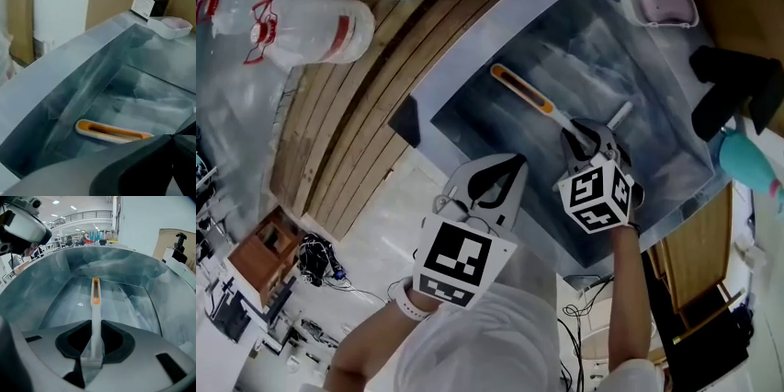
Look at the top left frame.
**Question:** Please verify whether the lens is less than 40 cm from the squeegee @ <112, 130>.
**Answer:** yes

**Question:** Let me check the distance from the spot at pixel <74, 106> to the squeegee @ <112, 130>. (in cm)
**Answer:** 7.8 cm

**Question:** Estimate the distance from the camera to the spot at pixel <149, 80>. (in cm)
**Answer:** 37.4 cm

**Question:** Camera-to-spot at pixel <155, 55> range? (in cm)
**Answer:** 33.3 cm

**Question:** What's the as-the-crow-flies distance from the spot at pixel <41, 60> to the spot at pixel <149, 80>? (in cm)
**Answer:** 27.7 cm

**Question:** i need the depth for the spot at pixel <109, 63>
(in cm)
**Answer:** 28.7 cm

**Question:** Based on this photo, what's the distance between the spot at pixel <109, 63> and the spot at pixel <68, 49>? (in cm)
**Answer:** 9.9 cm

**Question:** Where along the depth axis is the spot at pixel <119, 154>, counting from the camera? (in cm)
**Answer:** 8.7 cm

